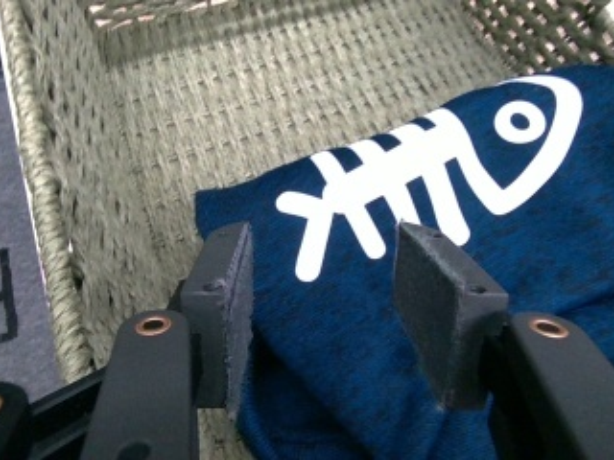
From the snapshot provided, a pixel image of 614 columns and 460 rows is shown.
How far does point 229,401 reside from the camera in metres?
0.08

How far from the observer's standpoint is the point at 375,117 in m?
0.27

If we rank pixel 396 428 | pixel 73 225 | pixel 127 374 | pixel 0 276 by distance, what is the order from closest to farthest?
1. pixel 127 374
2. pixel 73 225
3. pixel 396 428
4. pixel 0 276

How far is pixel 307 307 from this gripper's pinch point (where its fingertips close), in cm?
5.7

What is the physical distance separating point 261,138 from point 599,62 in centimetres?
18.7

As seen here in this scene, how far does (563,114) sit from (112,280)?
0.651ft

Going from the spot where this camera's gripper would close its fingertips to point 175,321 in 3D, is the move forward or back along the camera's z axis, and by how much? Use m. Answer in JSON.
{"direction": "back", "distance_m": 0.044}

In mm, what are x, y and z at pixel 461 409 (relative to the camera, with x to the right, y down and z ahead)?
(28, 33, 78)

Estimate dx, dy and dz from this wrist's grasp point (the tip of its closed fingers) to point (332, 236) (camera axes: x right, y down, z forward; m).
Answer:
(0.006, -0.005, 0.061)

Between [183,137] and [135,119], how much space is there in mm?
34

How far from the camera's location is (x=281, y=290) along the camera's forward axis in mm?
166

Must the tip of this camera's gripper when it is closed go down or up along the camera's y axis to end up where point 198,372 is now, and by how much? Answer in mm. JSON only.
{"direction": "down", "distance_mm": 17}

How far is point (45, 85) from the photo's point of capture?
0.449ft

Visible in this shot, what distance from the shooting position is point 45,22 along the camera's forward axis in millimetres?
162

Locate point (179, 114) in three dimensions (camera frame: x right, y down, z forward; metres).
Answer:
(-0.081, -0.074, 0.261)

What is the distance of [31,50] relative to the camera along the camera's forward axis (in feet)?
0.44

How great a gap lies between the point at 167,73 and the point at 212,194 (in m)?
0.13

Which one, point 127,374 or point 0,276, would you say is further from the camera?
point 0,276

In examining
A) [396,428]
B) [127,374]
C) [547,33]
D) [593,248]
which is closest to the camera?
[127,374]

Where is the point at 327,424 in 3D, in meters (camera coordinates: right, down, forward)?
(0.008, 0.076, 0.163)

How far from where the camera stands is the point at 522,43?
266mm

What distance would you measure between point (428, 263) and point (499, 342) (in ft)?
0.07

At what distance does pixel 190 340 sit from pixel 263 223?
11.0 cm

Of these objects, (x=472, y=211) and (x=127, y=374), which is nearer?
(x=127, y=374)

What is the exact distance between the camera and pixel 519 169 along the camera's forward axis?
187 millimetres

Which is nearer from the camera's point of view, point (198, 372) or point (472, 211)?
point (198, 372)

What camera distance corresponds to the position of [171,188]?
241 millimetres
